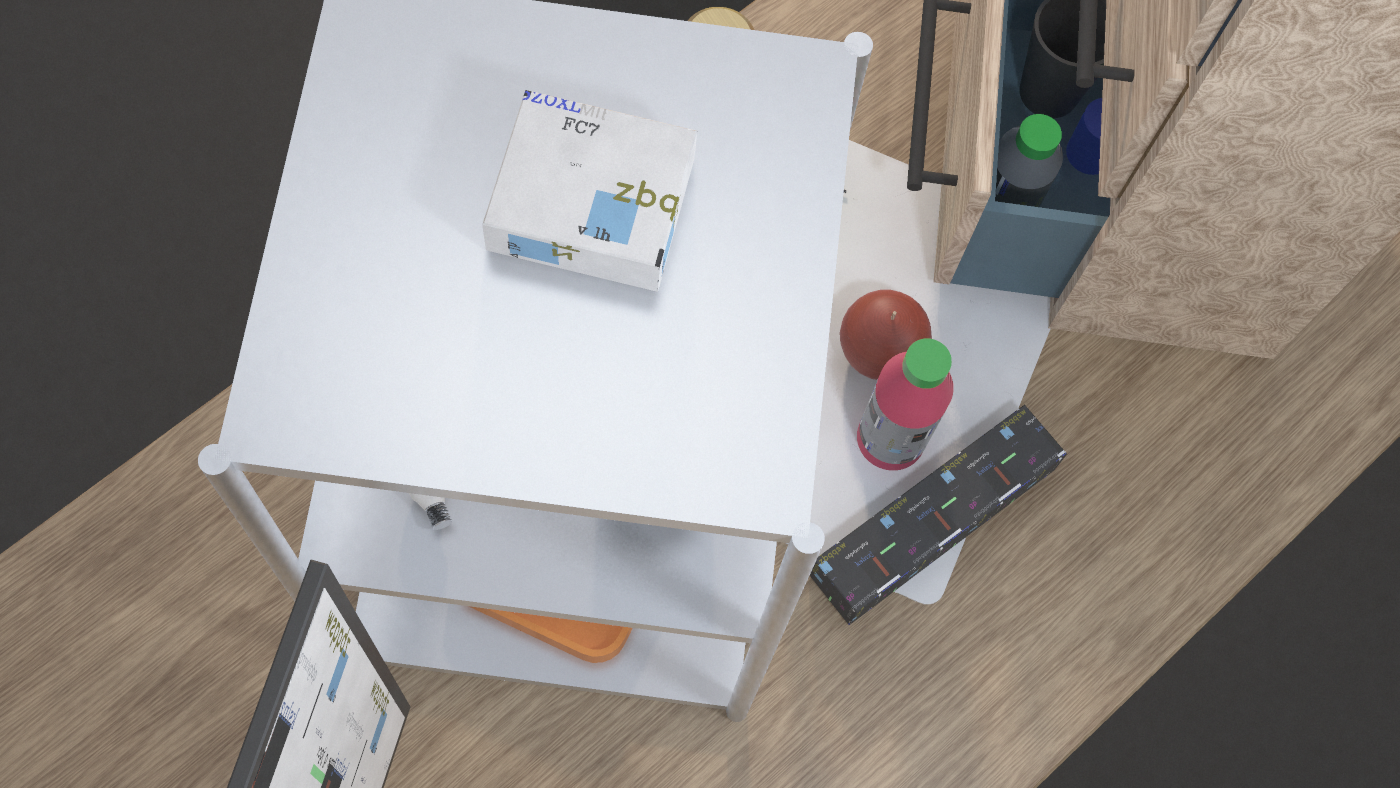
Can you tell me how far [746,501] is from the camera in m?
0.757

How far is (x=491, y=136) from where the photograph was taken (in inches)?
32.13

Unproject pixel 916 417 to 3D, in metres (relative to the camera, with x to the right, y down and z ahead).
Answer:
(0.144, 0.016, 1.120)

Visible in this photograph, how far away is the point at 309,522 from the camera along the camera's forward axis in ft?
3.140

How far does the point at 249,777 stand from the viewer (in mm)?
704

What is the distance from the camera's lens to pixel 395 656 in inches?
44.93

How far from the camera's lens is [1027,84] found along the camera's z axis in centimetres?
129.4

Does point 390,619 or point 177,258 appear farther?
point 177,258

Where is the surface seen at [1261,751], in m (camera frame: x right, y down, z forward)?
(0.706, 0.450, 2.122)

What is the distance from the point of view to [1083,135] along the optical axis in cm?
126.5

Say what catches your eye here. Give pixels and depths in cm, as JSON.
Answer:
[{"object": "box", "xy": [936, 514], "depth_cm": 117.1}]

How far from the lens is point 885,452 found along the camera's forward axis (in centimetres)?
119.0

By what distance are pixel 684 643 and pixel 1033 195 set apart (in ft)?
1.359

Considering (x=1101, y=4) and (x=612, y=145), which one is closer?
(x=612, y=145)

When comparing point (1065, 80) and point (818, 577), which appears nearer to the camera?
point (818, 577)

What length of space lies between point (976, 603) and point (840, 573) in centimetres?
11.0

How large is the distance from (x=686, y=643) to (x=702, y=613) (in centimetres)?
21.0

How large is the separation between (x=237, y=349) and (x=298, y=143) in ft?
4.896
